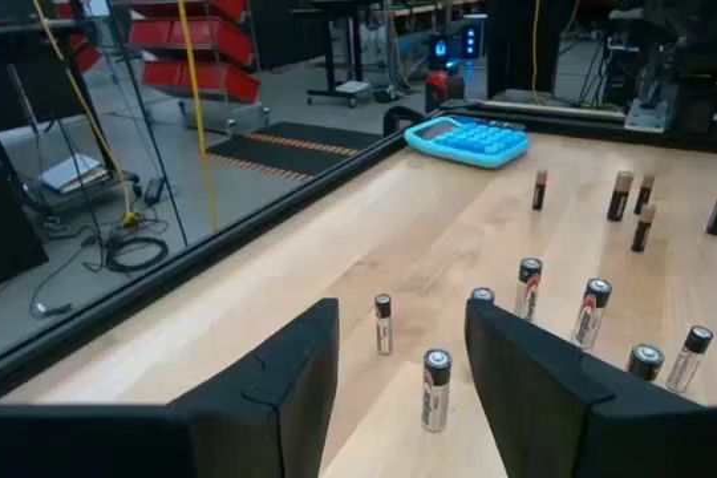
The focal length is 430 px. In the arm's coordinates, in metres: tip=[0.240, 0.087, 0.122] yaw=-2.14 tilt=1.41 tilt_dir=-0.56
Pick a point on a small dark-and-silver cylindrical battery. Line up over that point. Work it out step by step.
Small dark-and-silver cylindrical battery: pixel (700, 336)
Spot straight below the gripper: below the picture
Gap right in the picture ≈ 0.165 m
Gap up in the picture ≈ 0.093 m
Picture right, in the arm's axes = (cos(yaw), sin(yaw)) = (cos(-2.14), sin(-2.14)) = (-0.539, -0.842)
Picture up, in the arm's axes = (-sin(yaw), cos(yaw)) = (0.842, -0.539)
Move = gap right · picture right + gap up · picture up = 0.165 · (-0.539, -0.842) + 0.093 · (0.842, -0.539) = (-0.011, -0.189) m
New position = tip + move = (0.240, 0.087) + (-0.011, -0.189) = (0.229, -0.102) m
Length of the move = √((-0.011)² + (-0.189)²) = 0.189 m
Lined up to begin with (within 0.02 m)? 0.189 ≥ 0.02, so no
